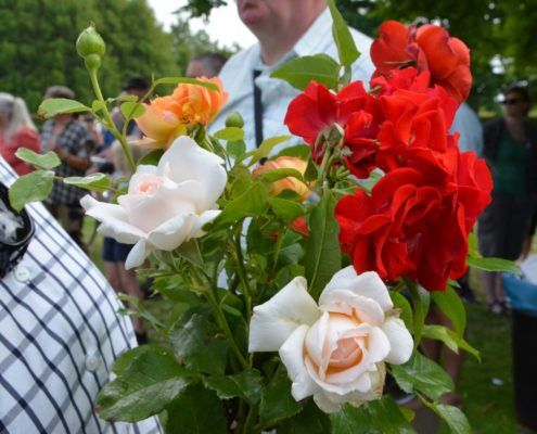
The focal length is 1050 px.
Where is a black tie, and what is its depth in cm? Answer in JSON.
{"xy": [257, 110], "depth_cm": 261.9}
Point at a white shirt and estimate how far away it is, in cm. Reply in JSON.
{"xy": [280, 88], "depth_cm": 257.3}
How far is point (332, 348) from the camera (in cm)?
138.9
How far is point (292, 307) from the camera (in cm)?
141.9
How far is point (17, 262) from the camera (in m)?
1.698
